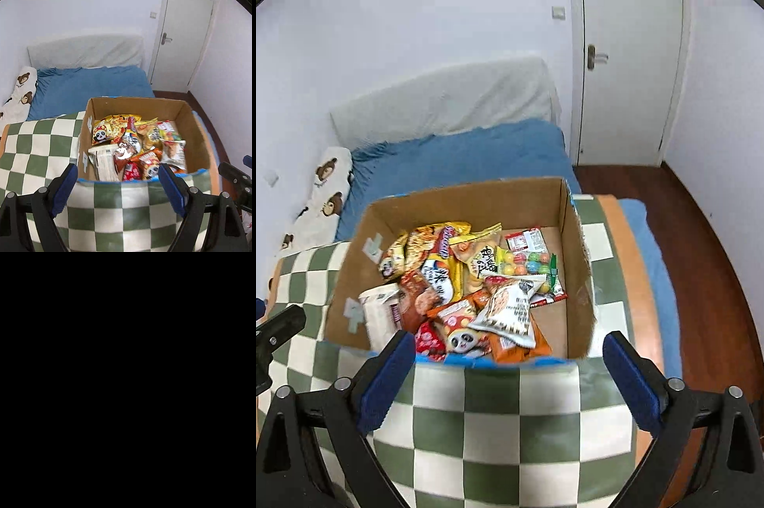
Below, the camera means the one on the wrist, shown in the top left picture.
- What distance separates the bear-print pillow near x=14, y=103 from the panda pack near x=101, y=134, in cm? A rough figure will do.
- 102 centimetres
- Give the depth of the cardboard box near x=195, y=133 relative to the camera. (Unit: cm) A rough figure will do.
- It's about 34 centimetres away.
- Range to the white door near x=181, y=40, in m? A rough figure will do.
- 1.25 metres from the camera.
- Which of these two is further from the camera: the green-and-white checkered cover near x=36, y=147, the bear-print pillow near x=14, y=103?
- Probably the bear-print pillow.
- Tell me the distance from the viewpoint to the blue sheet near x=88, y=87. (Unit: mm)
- I'd estimate 1086 millimetres.
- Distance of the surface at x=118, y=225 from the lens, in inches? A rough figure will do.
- Estimated at 9 inches.
